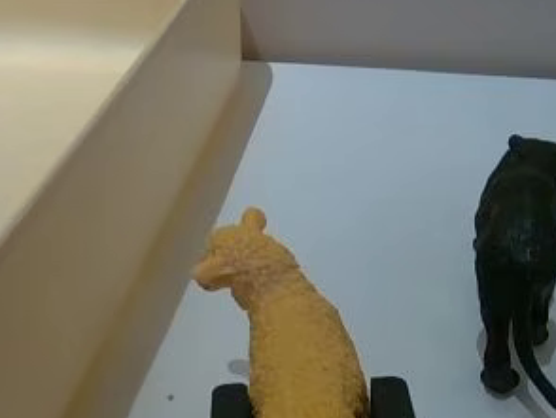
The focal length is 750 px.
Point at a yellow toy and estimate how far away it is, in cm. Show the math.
Pixel: (295, 352)
Edge pixels: (250, 399), (361, 368)
Apparent size = sqrt((361 - 250)**2 + (399 - 368)**2) = 115 px
True size ~ 2.6 cm
Distance = focal length * true size / apparent size = 750 * 2.6 / 115 = 17.0 cm
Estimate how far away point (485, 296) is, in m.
0.21
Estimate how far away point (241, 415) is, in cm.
16.1
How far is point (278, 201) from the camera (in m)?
0.30
